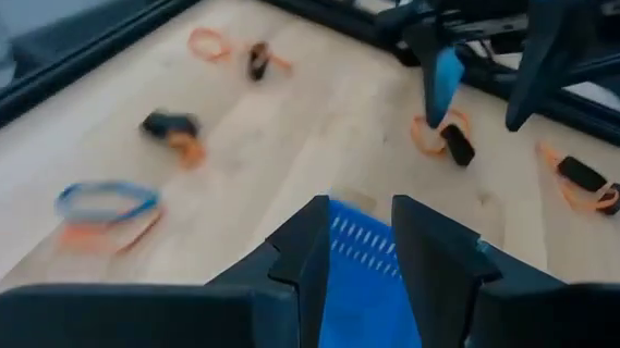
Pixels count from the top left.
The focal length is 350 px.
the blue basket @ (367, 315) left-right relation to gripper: right
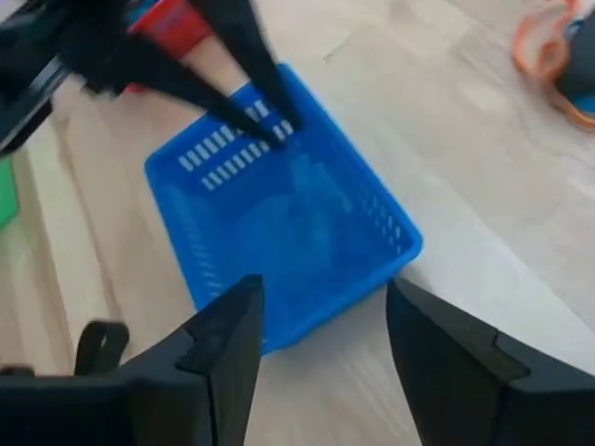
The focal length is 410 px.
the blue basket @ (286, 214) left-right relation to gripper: left
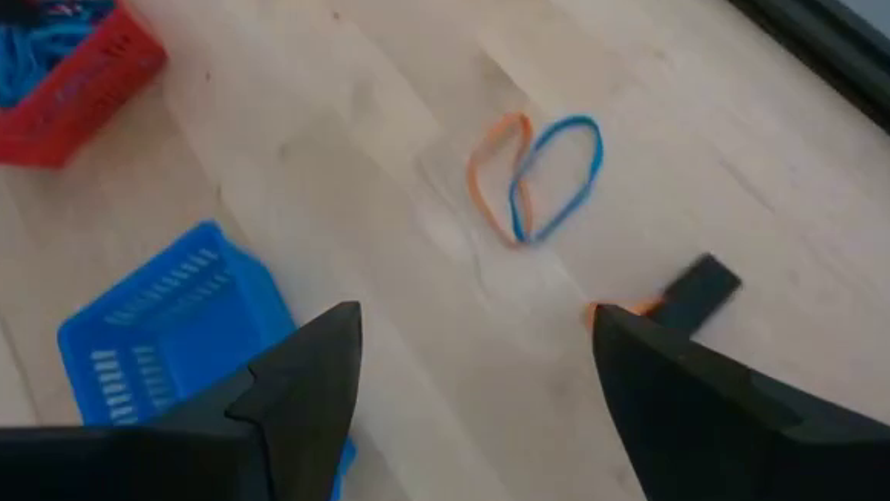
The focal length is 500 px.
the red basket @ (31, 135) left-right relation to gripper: left
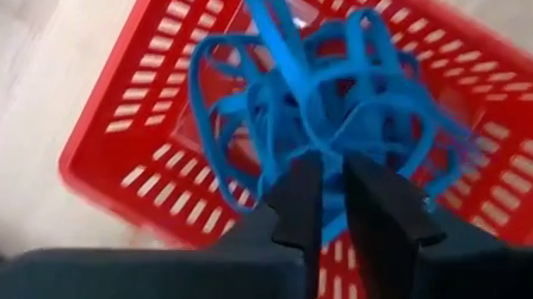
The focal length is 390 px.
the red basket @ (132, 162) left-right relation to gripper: left
